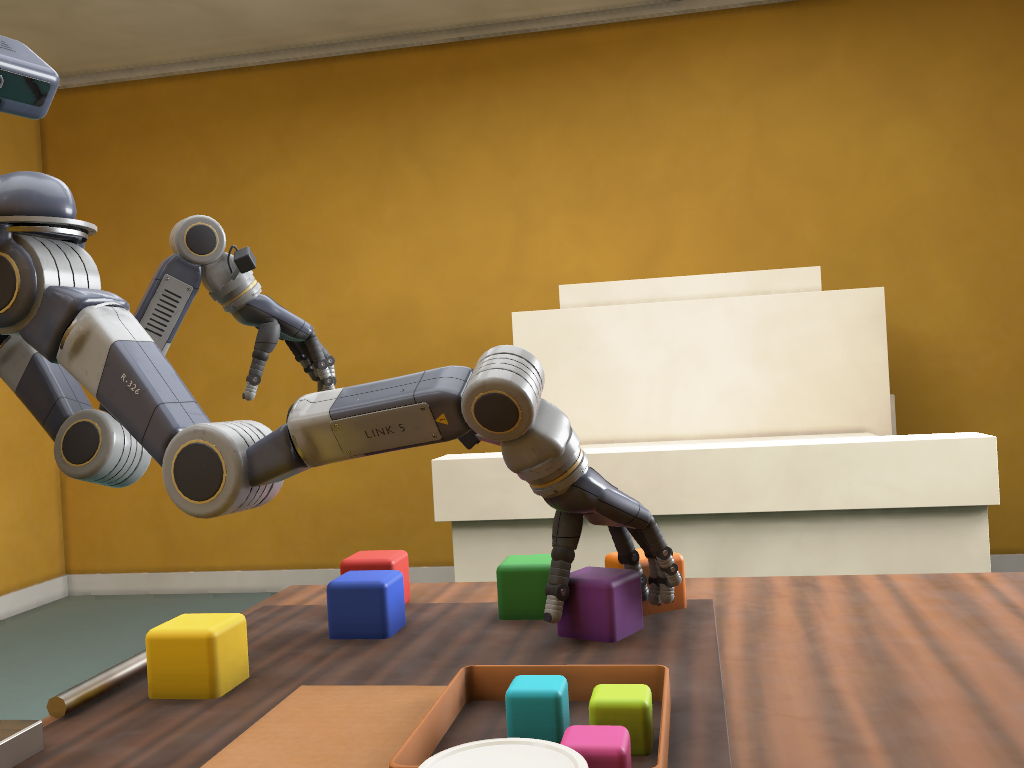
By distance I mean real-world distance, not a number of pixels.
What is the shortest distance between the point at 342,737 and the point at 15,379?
2.830ft

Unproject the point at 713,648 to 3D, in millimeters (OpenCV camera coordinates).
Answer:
(179, 235, 864)

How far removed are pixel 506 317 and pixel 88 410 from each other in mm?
3515

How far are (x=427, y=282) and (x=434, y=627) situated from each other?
385.8 centimetres

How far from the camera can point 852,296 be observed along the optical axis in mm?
3792

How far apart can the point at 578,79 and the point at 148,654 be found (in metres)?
4.207

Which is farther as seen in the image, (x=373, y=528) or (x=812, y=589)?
(x=373, y=528)

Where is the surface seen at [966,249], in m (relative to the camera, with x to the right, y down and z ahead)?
(2.019, -0.597, 4.324)

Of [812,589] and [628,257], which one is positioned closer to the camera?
[812,589]

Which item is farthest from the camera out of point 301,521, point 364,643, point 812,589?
point 301,521

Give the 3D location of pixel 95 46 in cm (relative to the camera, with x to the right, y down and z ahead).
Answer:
(-198.7, -161.0, 464.5)

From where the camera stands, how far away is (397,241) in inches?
188.58

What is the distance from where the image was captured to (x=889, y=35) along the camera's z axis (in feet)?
14.337

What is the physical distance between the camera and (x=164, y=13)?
169.11 inches

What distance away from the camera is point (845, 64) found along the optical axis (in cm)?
440.5

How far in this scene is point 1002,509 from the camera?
14.144 ft

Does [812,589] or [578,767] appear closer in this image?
[578,767]

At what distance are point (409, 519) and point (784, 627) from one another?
3.947 meters

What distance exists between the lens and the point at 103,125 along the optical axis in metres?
5.064

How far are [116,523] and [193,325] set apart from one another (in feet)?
3.670

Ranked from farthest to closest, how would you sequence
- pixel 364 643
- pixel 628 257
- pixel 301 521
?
pixel 301 521 > pixel 628 257 > pixel 364 643

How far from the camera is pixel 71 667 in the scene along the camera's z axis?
370.6 centimetres

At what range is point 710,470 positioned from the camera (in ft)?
8.794
